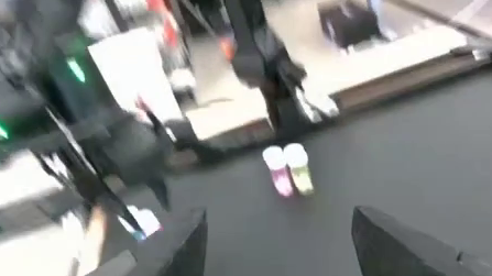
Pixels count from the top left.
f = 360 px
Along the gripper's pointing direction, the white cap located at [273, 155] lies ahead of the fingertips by 0.350 m.
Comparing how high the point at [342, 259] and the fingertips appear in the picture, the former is lower.
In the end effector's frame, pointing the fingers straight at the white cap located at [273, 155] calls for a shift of 0.026 m right and 0.108 m down.
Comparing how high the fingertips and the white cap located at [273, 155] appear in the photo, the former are lower.
